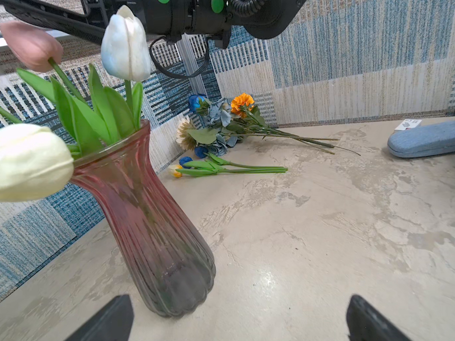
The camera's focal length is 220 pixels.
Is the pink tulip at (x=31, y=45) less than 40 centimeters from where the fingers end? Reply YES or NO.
YES
